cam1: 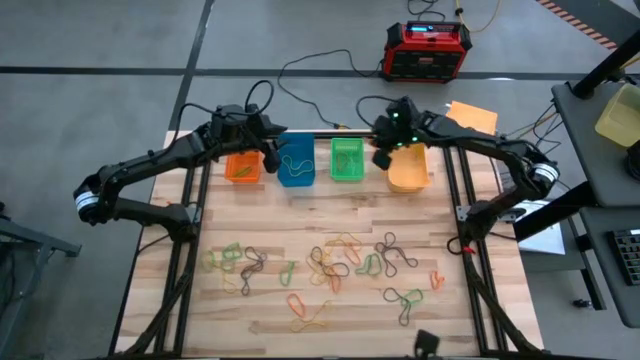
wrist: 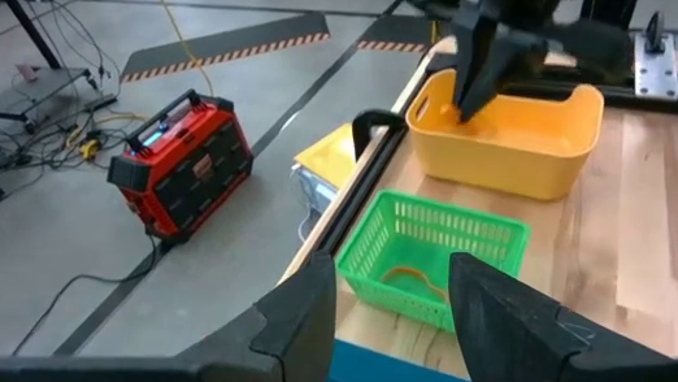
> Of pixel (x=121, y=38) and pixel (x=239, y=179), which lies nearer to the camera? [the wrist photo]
pixel (x=239, y=179)
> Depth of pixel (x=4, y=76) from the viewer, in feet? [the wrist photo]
9.7 ft
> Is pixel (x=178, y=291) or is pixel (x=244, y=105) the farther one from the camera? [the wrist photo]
pixel (x=244, y=105)
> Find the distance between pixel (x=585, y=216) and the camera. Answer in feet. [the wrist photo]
1.4 ft
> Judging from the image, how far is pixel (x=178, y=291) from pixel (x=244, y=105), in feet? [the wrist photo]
3.9 ft
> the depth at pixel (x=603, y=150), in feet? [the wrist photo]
1.7 ft
